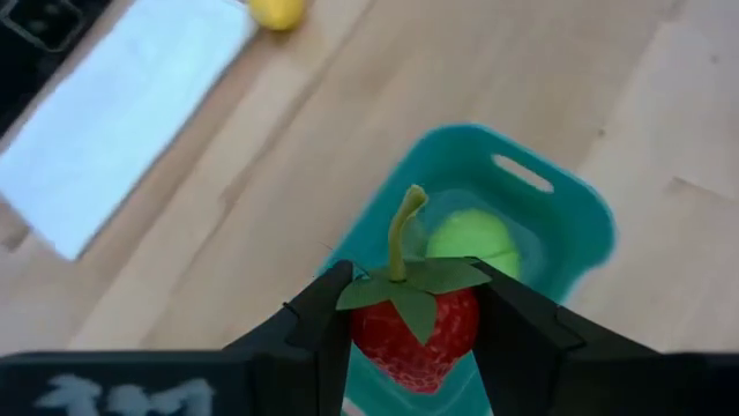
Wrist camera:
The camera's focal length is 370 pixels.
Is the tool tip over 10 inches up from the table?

No

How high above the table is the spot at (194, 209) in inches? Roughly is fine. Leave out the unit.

0

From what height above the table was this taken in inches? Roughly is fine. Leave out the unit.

9

